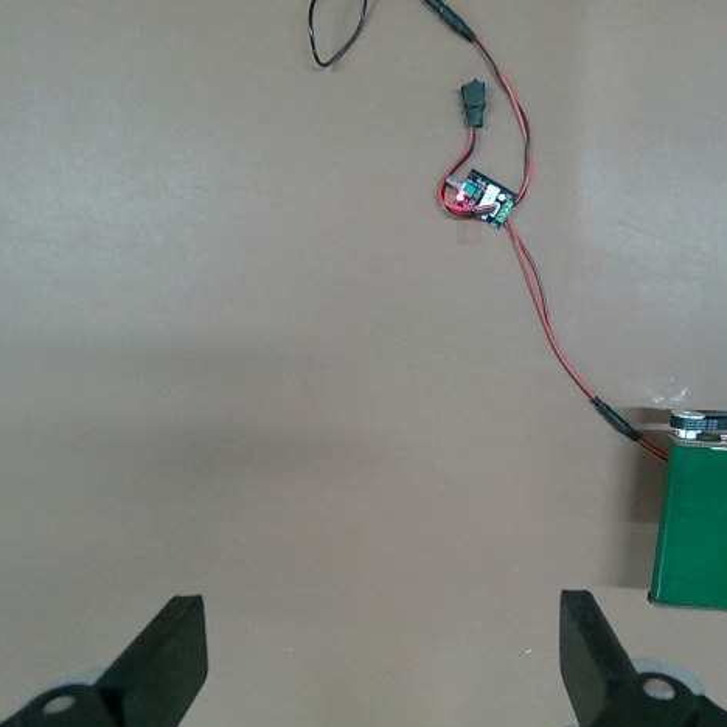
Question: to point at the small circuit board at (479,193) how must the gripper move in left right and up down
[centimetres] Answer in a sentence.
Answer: You point straight at the small circuit board at (479,193) after moving 5.9 centimetres right and 19.6 centimetres up.

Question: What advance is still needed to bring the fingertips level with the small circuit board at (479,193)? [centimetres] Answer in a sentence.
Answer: Counting only the direction the gripper points, the small circuit board at (479,193) is ahead of the jaw tips by 39.9 centimetres.

